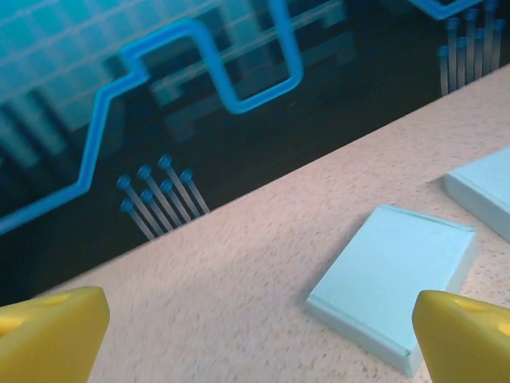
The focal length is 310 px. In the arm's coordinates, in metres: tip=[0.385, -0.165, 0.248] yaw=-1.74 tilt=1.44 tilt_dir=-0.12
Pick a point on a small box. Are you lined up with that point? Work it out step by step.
Small box: at (404, 253)
Spot straight below the gripper: below the image
Offset right in the image: about 0.086 m
Offset up in the image: about 0.166 m
Image right, in the arm's axes = (cos(yaw), sin(yaw)) = (cos(-1.74), sin(-1.74)) = (-0.168, -0.986)
Image up, in the arm's axes = (-sin(yaw), cos(yaw)) = (0.986, -0.168)
Move = offset right * image right + offset up * image up = 0.086 * (-0.168, -0.986) + 0.166 * (0.986, -0.168) = (0.149, -0.113) m
Goal = tip + move = (0.385, -0.165) + (0.149, -0.113) = (0.534, -0.278) m
Distance to move = sqrt(0.149^2 + (-0.113)^2) = 0.187 m
Lined up (within 0.02 m)? 0.187 >= 0.02, so no
